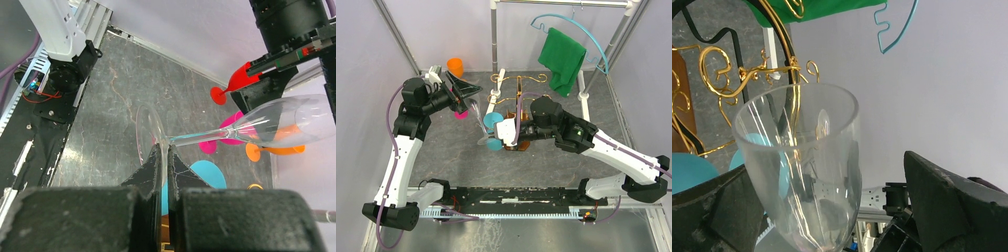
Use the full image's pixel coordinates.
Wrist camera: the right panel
* **additional distance the surface at (x=925, y=92) beyond the surface at (x=691, y=207):** 71.3 centimetres
* **distance from the bowl at (x=682, y=174) to the surface at (x=891, y=173):** 76.3 centimetres
* **which nearer the bowl at (x=682, y=174) vs the surface at (x=733, y=73):** The bowl at (x=682, y=174)
* **lens-to-surface at (x=827, y=209) distance:** 10.4 centimetres
